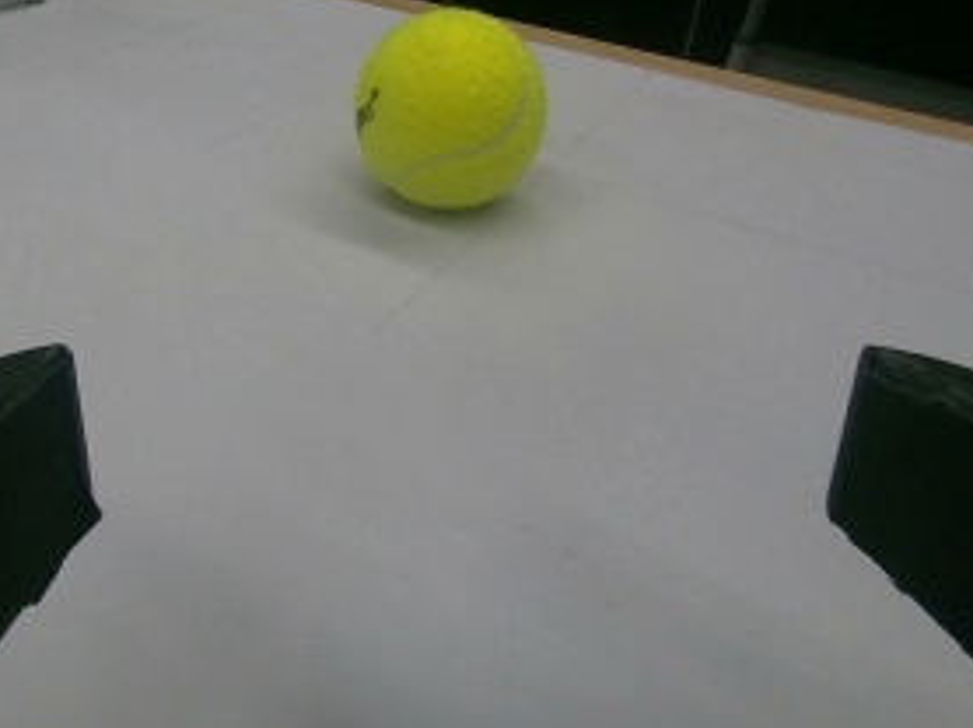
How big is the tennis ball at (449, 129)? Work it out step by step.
Physical span ≈ 6.3 cm
Opposite edges: (449, 8), (449, 208)
Apparent span = 208 − 8 = 200 px
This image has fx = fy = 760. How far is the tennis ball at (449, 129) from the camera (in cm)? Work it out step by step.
Depth = focal length × physical span ÷ apparent span = 760 × 6.3 ÷ 200 = 23.9 cm
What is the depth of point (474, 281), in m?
0.243
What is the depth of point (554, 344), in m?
0.220
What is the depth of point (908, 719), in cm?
14.0
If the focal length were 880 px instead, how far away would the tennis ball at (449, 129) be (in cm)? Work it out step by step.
Depth = focal length × physical span ÷ apparent span = 880 × 6.3 ÷ 200 = 27.7 cm
